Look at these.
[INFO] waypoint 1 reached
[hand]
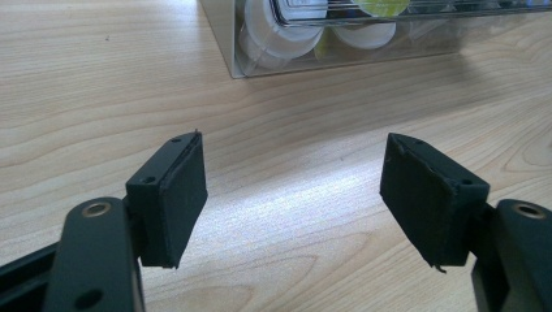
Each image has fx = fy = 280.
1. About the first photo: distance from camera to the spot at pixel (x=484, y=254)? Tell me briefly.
I'd say 69 millimetres.
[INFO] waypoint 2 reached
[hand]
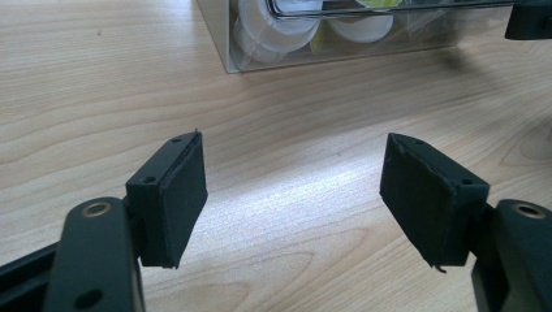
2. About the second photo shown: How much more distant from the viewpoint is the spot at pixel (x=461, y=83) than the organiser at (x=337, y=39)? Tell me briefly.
The spot at pixel (x=461, y=83) is farther by 63 millimetres.
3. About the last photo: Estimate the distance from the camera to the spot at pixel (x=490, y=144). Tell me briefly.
Somewhere near 233 millimetres.
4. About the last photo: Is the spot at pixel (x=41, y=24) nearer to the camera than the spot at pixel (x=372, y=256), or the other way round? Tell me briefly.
The spot at pixel (x=372, y=256) is closest.
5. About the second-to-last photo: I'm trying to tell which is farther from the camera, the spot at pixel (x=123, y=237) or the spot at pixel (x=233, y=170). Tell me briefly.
The spot at pixel (x=233, y=170).
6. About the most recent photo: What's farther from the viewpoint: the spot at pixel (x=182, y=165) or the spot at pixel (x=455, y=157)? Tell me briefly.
The spot at pixel (x=455, y=157) sits farther back.
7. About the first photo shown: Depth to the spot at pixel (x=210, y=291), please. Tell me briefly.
142 millimetres from the camera.
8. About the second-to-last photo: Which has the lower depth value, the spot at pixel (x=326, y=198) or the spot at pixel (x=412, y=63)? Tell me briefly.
That would be the spot at pixel (x=326, y=198).
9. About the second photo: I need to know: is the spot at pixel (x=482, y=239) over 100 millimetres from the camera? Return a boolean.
False
